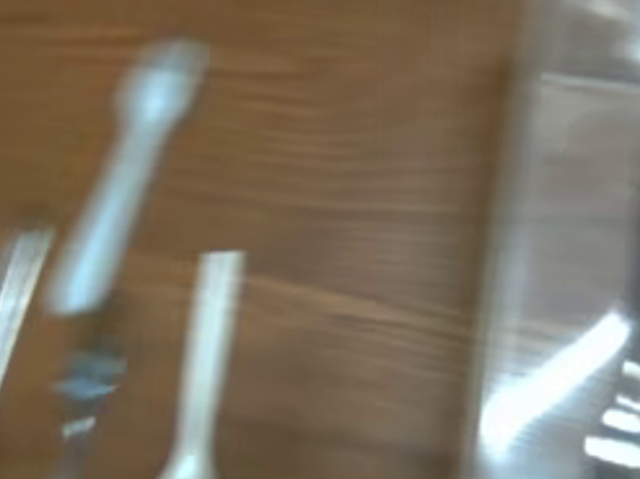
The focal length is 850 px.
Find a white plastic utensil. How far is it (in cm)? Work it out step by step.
Location: (159, 84)
Endpoints: (60, 313), (178, 40)
Size in the image = √((178 − 60)² + (313 − 40)²) = 297 px
Actual size ≈ 16.0 cm
Depth = focal length × actual size / size in the image = 850 × 16.0 / 297 = 45.8 cm
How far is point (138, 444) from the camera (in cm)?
42.6
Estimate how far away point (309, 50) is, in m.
0.455
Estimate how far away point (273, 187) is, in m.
0.444
